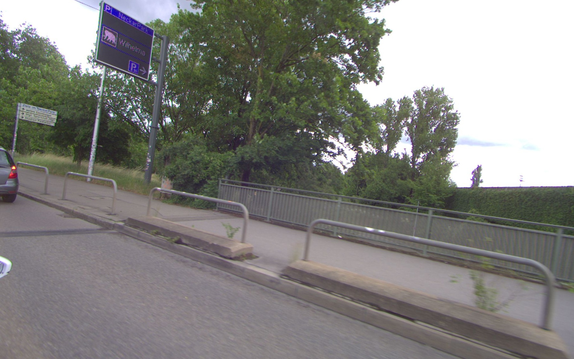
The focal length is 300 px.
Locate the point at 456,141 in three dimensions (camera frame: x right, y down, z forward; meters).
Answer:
(26.10, -6.84, 45.69)

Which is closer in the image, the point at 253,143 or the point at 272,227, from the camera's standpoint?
the point at 272,227

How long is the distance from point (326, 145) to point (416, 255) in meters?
10.1

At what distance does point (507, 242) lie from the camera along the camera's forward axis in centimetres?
675

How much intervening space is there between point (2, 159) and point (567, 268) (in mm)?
14692

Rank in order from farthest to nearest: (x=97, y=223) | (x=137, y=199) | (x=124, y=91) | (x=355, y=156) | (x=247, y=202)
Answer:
(x=124, y=91) → (x=355, y=156) → (x=137, y=199) → (x=247, y=202) → (x=97, y=223)

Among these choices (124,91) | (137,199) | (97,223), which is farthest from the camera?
(124,91)

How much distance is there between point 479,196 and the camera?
110 ft

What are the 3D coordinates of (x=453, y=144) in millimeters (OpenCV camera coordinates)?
(25773, -6436, 45898)

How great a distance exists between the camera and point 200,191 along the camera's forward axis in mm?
12004

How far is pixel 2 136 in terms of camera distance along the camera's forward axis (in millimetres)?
33123

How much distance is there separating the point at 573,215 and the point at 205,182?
24.0 m

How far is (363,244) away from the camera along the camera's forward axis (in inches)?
324

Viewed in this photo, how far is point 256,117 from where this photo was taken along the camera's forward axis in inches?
486

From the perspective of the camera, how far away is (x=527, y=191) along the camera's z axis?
25081 mm

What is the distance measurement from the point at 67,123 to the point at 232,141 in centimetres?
1082

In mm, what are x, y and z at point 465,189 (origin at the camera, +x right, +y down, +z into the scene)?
(22835, 241, 38069)

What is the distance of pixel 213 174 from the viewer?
11.7m

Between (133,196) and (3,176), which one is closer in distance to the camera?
(3,176)

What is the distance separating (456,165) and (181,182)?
142 feet

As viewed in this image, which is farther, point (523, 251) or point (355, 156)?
point (355, 156)

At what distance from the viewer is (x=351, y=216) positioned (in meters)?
8.69

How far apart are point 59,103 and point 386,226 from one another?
20.4 meters
